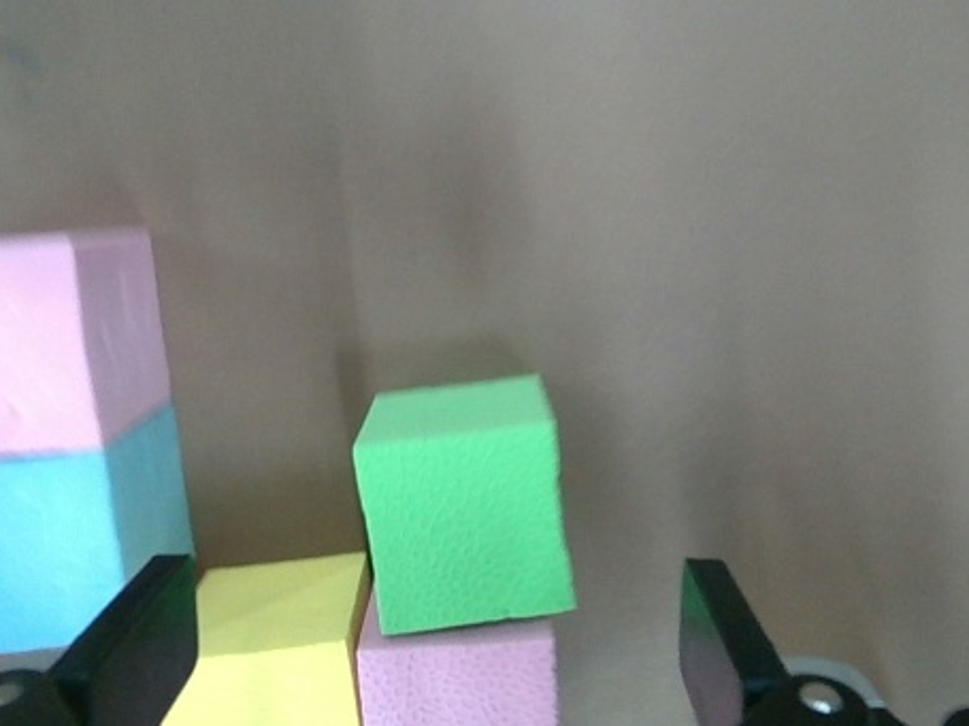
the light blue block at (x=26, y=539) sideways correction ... 123 millimetres left
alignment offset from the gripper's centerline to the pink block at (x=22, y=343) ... 121 millimetres left / 43 millimetres up
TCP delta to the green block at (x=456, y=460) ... 0 millimetres right / 7 millimetres up / 77 millimetres forward
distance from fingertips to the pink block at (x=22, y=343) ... 145 millimetres
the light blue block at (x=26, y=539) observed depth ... 236 millimetres
